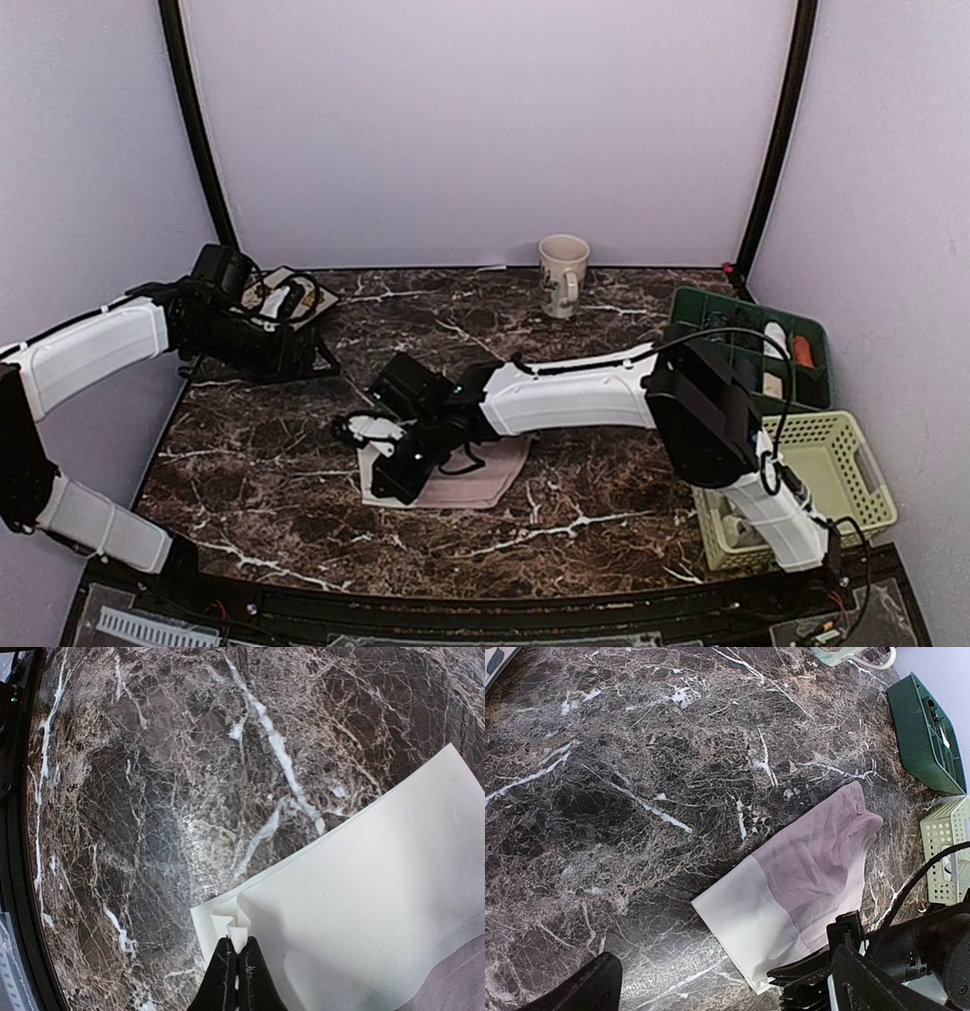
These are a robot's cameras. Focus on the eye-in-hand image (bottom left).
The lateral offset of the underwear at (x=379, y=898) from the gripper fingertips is 6 centimetres right.
